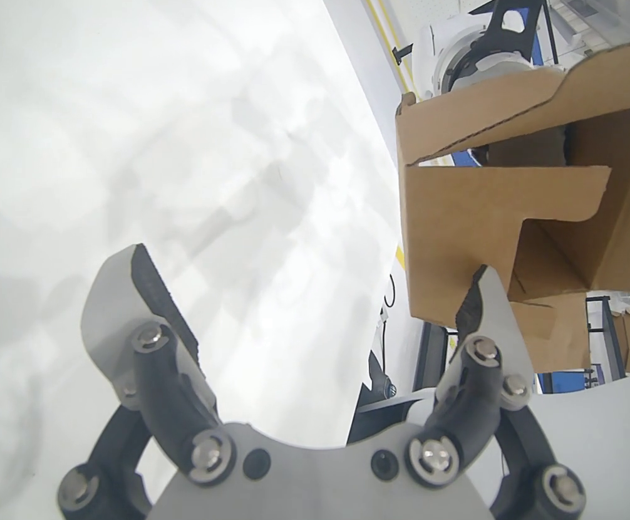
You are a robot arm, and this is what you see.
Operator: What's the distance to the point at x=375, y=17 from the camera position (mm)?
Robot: About 2304 millimetres.
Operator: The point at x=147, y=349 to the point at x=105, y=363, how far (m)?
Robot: Best guess: 0.014 metres.
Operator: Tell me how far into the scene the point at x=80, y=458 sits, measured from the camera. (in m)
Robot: That's 0.175 metres.
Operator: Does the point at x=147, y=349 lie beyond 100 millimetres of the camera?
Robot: No.
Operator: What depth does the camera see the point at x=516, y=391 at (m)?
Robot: It's about 0.075 metres away.
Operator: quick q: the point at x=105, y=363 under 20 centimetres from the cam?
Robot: Yes.
